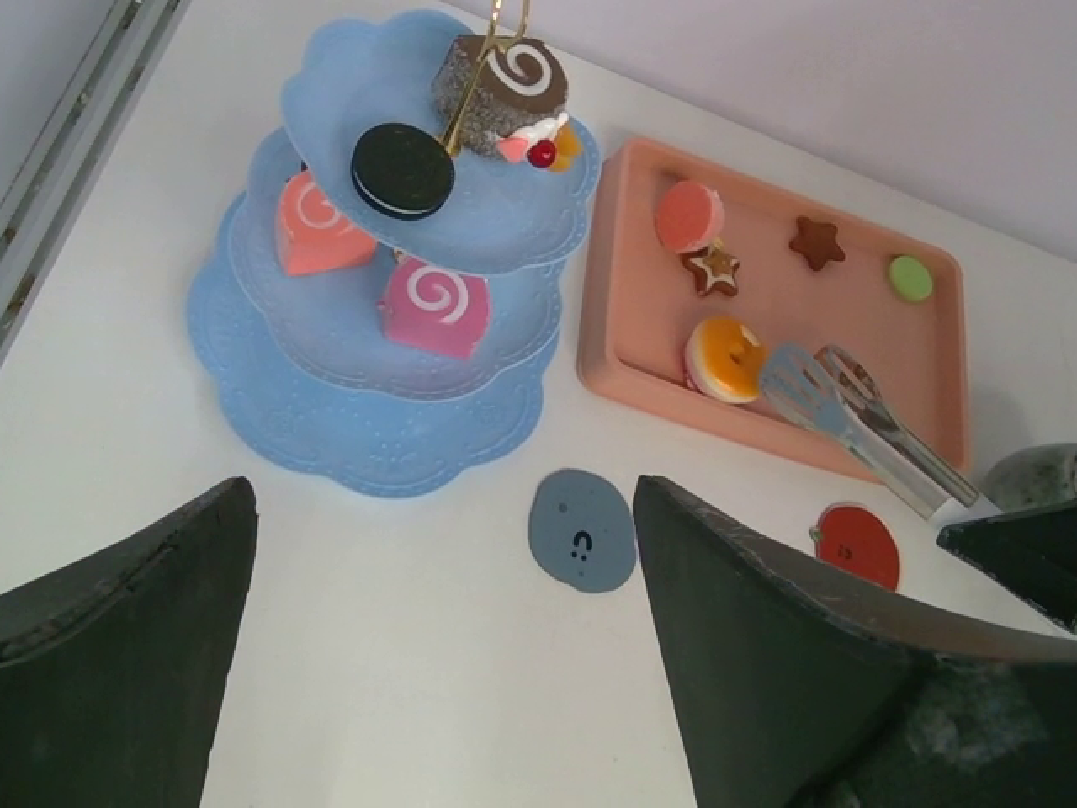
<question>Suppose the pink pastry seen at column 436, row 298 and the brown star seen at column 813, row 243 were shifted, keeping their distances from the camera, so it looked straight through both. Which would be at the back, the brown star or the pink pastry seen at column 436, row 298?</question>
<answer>the brown star</answer>
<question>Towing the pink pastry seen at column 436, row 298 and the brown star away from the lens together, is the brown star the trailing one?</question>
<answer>no</answer>
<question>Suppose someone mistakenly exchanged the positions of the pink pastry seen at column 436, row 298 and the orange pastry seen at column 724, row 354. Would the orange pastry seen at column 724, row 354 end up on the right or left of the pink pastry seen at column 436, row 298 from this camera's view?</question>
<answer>left</answer>
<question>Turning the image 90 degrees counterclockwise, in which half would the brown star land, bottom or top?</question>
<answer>top</answer>
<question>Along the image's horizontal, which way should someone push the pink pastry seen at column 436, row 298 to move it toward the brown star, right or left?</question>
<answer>right</answer>
